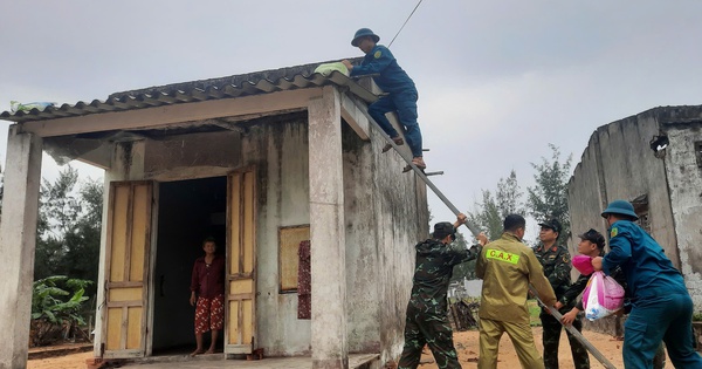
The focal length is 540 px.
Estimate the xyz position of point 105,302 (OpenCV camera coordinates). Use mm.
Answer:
(-3362, 1621, 7367)

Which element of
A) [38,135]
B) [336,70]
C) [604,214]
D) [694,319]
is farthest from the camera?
[694,319]

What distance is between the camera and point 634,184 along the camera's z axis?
35.7 ft

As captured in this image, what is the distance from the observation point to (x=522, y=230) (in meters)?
5.20

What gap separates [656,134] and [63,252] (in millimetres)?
19793

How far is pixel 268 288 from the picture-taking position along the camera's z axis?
23.4ft

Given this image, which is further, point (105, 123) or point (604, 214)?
point (105, 123)

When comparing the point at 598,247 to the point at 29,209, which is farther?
the point at 29,209

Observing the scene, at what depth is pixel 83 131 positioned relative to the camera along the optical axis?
632 centimetres

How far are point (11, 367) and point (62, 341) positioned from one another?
34.8ft

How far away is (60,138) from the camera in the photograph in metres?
6.73

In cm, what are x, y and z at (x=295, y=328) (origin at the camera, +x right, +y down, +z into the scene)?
(-72, 186, 696)

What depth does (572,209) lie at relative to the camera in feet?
53.3

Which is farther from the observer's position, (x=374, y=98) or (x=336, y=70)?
(x=374, y=98)

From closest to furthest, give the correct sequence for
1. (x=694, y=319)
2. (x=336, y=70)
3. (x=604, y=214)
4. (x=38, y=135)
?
(x=604, y=214), (x=336, y=70), (x=38, y=135), (x=694, y=319)

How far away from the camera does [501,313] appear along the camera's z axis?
484 cm

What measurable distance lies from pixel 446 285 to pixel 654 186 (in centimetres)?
661

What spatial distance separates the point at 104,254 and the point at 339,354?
4.30m

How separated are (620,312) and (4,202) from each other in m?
6.49

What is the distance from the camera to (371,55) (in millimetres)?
6332

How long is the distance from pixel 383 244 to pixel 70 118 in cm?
419

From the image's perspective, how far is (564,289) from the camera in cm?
571

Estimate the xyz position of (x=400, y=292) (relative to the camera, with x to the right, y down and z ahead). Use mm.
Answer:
(795, 1721, 8586)
